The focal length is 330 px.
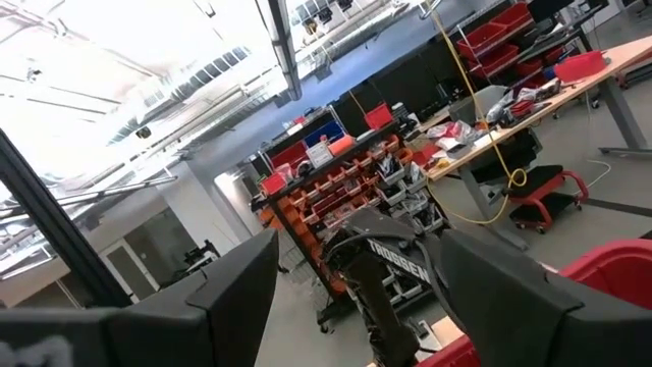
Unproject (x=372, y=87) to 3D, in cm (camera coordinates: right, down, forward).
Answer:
(62.0, -134.4, 450.8)

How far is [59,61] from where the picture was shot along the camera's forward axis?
2682 mm

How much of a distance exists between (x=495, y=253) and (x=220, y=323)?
6.7cm

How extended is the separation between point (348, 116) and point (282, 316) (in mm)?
2644

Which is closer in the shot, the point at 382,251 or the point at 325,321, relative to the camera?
the point at 382,251

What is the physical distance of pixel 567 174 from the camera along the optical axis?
2.21 metres

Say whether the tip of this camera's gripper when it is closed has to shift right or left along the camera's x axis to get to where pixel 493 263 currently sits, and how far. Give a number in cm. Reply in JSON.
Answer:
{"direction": "right", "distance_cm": 2.9}

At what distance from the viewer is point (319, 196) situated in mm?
2248

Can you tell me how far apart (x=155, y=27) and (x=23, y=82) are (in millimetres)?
1132

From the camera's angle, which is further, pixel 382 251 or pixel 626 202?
pixel 626 202

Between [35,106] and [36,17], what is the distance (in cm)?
119.8

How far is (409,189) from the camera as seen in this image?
6.797 ft

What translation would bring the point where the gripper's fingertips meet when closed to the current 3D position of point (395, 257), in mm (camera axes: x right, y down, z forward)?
(64, 60, 248)

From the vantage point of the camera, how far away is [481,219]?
273.3cm

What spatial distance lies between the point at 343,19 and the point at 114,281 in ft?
14.51

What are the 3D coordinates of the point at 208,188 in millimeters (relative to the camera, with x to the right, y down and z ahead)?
(-1818, 41, 5040)

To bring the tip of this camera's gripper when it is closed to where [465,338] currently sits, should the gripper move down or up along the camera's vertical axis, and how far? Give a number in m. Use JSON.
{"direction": "down", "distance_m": 0.178}

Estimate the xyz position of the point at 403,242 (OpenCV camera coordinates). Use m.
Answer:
(0.083, 0.061, 0.357)

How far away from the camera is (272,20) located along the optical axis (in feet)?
7.84

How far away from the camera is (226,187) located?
5039mm

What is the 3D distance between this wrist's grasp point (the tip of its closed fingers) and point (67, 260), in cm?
61.2

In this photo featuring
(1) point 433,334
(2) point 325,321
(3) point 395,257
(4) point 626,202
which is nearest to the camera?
(3) point 395,257

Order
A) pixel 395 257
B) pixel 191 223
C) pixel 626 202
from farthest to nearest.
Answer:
pixel 191 223, pixel 626 202, pixel 395 257

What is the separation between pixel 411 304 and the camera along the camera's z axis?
2.19 meters

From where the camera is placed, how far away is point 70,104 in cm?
327.5

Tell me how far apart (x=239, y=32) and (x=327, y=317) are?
2986 mm

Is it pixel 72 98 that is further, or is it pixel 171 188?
pixel 171 188
